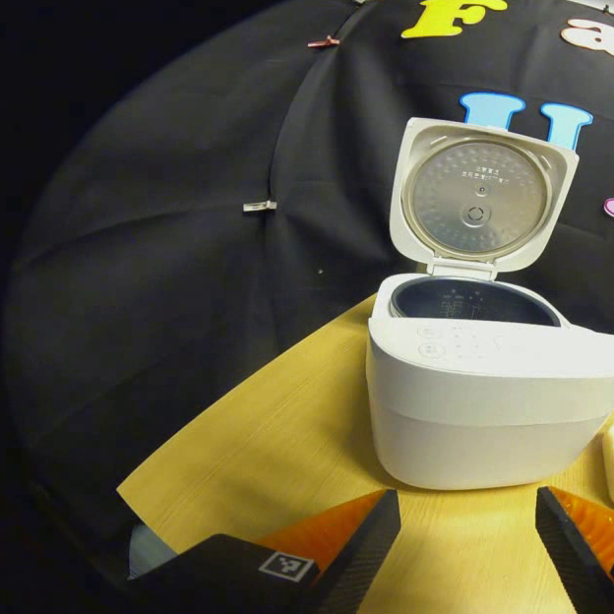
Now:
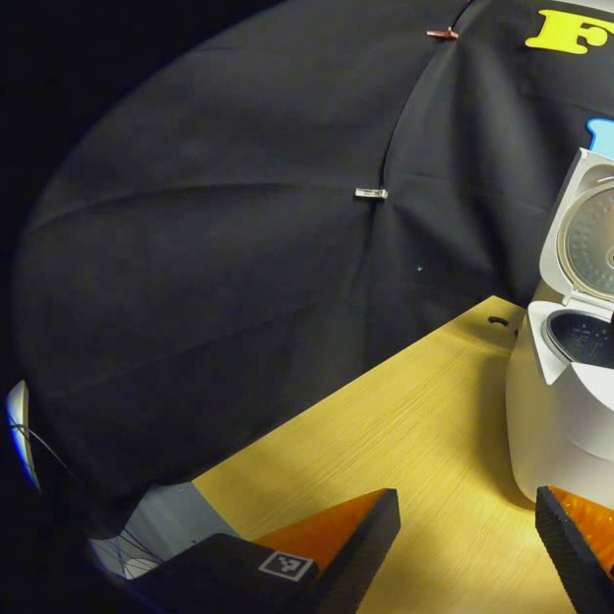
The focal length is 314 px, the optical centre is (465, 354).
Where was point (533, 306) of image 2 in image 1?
[390, 279]
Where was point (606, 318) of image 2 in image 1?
[480, 279]
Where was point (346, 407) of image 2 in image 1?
[231, 410]
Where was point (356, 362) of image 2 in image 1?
hidden
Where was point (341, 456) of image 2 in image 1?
[224, 454]
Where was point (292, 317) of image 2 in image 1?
[206, 339]
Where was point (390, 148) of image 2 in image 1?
[274, 159]
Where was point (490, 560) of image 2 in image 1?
hidden
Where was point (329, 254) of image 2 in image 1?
[229, 272]
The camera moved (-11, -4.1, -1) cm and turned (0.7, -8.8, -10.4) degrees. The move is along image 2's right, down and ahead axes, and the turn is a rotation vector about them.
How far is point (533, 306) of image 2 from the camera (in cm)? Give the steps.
In image 1: (390, 279)
Lens distortion: too large to triangulate
Depth: about 42.8 cm
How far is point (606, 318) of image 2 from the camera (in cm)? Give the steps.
In image 1: (480, 279)
Lens distortion: too large to triangulate
Depth: about 44.7 cm
